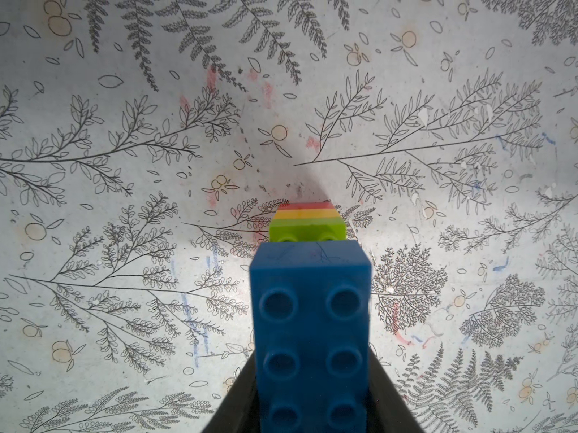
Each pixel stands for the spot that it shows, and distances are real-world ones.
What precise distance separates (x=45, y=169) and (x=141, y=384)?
12.7 cm

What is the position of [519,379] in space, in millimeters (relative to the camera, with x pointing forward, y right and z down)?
(195, 201, 133)

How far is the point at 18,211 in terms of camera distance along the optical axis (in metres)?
0.134

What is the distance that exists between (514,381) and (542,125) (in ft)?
0.649

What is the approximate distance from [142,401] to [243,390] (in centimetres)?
13.7

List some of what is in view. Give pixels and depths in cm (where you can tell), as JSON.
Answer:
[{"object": "blue brick", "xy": [311, 300], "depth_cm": 6.3}, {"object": "green brick", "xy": [306, 228]}]

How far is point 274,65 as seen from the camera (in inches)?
5.12

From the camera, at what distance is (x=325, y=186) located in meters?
0.145

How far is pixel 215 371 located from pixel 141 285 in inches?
2.76

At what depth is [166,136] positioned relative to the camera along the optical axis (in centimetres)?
13.3

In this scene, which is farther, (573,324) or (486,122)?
(573,324)

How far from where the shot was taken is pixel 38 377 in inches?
6.02

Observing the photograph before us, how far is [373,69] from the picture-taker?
13.4 centimetres

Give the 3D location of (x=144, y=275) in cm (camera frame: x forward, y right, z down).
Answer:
(14.7, -8.2, 3.1)

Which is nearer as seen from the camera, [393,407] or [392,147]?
[393,407]

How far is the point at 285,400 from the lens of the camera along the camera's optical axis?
0.225 ft

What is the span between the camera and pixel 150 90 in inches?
5.04

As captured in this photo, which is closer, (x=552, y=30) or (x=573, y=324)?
(x=552, y=30)
